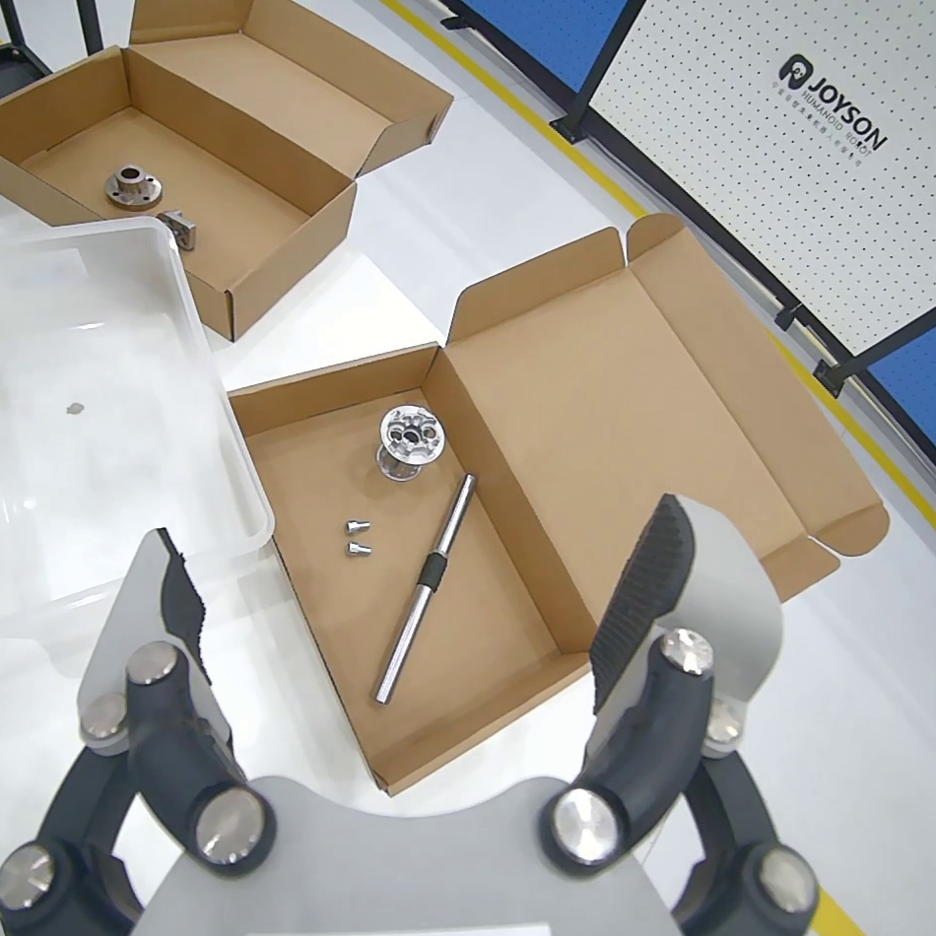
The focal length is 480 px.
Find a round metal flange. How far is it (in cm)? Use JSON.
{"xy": [128, 186], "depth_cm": 48.1}
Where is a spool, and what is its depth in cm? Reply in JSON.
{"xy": [402, 443], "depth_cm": 41.2}
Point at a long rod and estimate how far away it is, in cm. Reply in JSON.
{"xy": [423, 592], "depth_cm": 40.6}
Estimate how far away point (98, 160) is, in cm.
50.2
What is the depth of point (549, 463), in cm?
42.5
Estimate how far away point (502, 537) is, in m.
0.46
